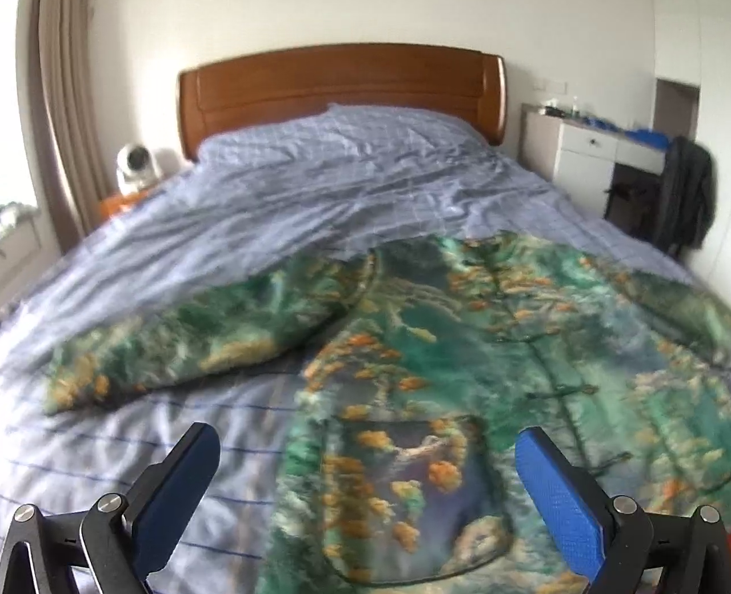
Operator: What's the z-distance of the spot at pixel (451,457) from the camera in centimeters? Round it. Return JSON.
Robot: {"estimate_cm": 25}
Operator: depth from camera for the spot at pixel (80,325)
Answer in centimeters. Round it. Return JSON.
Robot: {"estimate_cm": 43}
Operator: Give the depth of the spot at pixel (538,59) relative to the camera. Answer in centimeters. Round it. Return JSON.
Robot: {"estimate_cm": 159}
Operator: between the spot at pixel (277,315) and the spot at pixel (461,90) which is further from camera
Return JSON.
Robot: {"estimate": "spot at pixel (461,90)"}
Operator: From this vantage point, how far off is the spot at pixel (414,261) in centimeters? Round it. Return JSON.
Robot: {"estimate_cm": 55}
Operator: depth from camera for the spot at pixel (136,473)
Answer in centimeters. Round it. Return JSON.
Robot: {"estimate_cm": 25}
